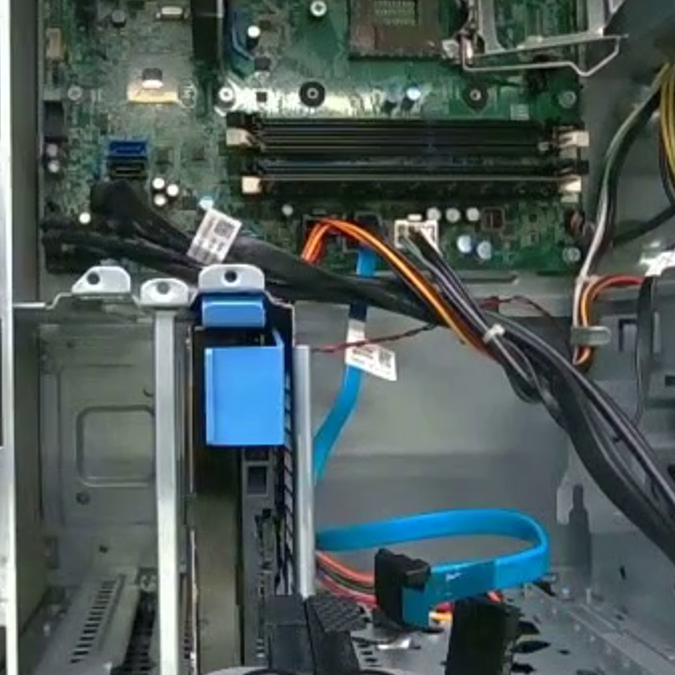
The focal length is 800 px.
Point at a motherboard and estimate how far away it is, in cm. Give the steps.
Position in the image: (267, 5)
Endpoints: (43, 54), (557, 54)
Span in the image = 557 − 43 = 514 px
True span ≈ 22.7 cm
Depth = focal length × true span / span in the image = 800 × 22.7 / 514 = 35.3 cm
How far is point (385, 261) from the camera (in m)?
0.311
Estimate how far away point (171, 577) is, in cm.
21.1
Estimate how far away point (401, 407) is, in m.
0.375
